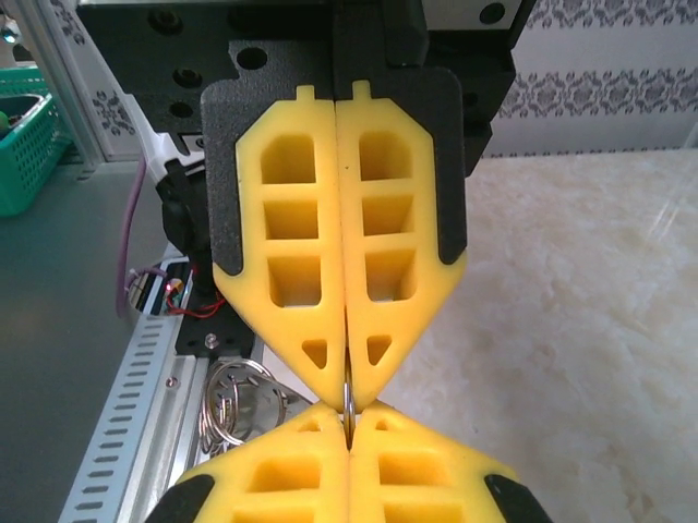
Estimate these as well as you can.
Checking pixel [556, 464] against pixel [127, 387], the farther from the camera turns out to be pixel [127, 387].
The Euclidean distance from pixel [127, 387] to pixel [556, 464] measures 35.4 cm.
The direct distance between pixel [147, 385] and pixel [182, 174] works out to 18.4 cm.
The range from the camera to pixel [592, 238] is 51.6 cm.
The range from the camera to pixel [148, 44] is 9.2 cm.
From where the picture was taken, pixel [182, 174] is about 34.5 cm away.
